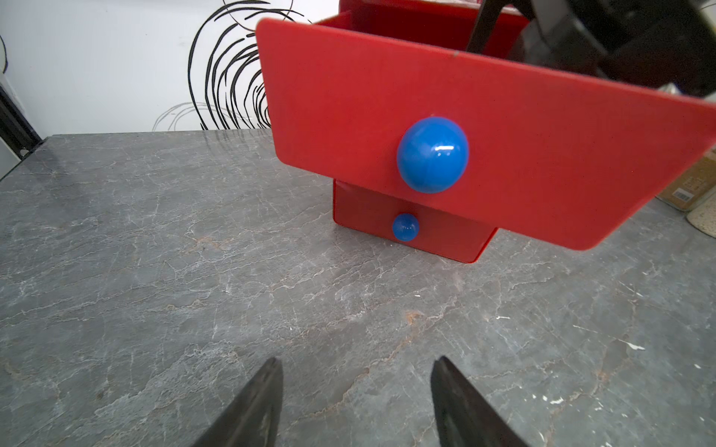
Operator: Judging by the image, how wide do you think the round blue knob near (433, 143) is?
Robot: about 29 millimetres
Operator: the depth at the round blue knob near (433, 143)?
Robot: about 100 millimetres
